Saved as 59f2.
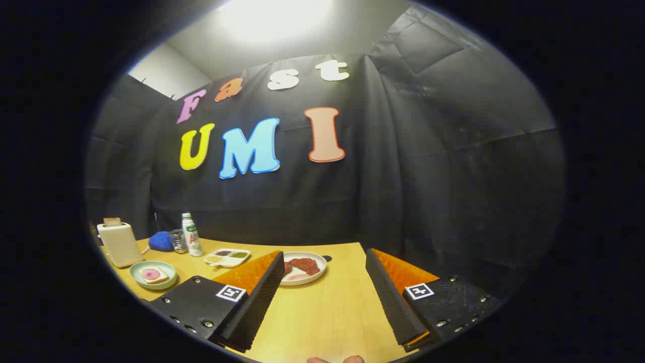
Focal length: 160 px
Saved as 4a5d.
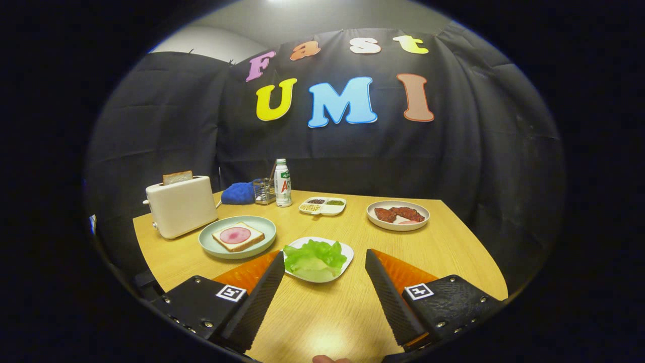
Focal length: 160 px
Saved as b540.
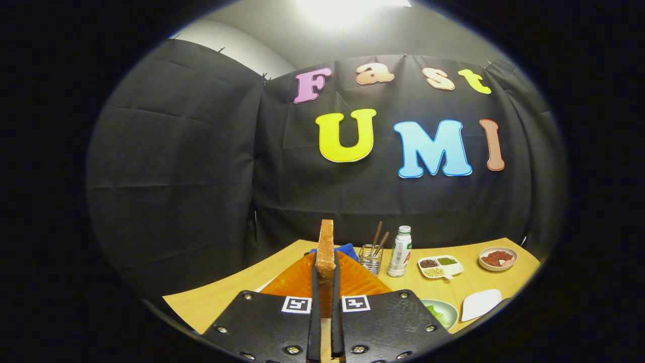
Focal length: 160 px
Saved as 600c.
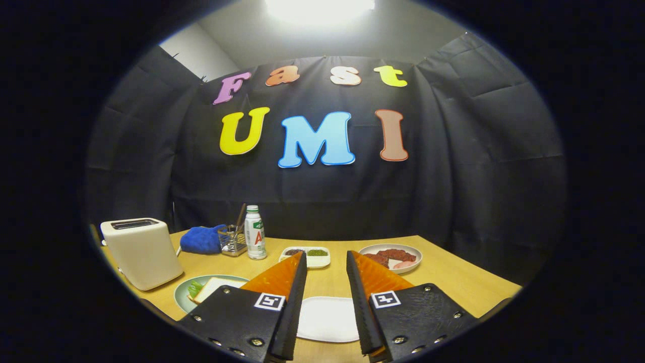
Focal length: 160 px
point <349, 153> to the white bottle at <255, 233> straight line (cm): 53.1
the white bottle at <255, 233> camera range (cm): 46.0
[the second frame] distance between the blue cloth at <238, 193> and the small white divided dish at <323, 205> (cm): 36.8
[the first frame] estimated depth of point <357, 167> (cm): 71.7
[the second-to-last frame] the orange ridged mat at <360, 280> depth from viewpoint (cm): 9.0
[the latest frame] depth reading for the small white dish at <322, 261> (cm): 45.2
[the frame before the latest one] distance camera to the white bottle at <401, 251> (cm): 42.7
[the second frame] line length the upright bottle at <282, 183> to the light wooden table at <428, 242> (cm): 52.9
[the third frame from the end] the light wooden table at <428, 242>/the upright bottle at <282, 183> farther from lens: upright bottle
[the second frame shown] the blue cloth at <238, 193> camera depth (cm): 62.8
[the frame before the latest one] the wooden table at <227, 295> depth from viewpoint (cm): 29.5
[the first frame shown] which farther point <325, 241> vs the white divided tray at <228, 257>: point <325, 241>
